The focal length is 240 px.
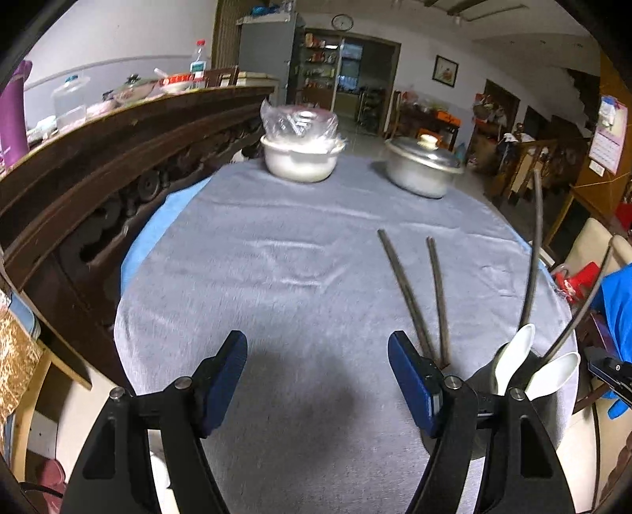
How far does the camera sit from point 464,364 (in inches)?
8.85

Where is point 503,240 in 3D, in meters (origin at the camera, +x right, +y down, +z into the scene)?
(0.467, -0.077, 0.463)

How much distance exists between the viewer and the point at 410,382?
81mm

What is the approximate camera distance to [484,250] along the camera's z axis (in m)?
0.41

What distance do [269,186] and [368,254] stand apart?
253 millimetres

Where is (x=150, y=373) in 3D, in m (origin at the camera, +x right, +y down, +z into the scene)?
(-0.156, 0.097, 0.176)

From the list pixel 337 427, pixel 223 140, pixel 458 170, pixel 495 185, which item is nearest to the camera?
pixel 337 427

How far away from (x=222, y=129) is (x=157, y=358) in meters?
0.57

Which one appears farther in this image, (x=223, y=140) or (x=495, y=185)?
(x=495, y=185)

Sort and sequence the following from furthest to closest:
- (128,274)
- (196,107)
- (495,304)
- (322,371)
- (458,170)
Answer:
(458,170)
(196,107)
(495,304)
(128,274)
(322,371)

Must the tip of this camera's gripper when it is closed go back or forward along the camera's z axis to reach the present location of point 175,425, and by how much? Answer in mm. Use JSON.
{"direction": "back", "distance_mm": 80}

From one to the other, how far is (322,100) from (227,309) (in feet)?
14.93

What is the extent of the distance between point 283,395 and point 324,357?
55mm

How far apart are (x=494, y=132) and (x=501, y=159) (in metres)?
2.01

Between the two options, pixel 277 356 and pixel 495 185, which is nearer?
pixel 277 356

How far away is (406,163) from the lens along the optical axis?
1.624 feet

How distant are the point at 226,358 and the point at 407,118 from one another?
178.18 inches

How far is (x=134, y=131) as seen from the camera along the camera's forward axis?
23.9 centimetres

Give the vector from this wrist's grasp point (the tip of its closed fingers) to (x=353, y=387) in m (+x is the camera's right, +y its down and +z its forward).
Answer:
(0.035, 0.071, 0.072)

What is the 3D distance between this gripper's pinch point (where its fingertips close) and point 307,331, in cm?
11.4

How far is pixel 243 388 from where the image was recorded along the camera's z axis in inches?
7.40

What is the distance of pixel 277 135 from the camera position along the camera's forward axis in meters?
0.42

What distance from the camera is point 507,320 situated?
278mm

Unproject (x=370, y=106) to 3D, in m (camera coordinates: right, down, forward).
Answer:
(1.099, -3.250, 3.895)

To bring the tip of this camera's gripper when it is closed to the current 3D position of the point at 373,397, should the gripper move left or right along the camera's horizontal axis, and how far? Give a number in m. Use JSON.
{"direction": "right", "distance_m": 0.053}

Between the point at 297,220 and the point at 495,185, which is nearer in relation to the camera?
the point at 297,220

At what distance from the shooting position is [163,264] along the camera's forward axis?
27.6 cm
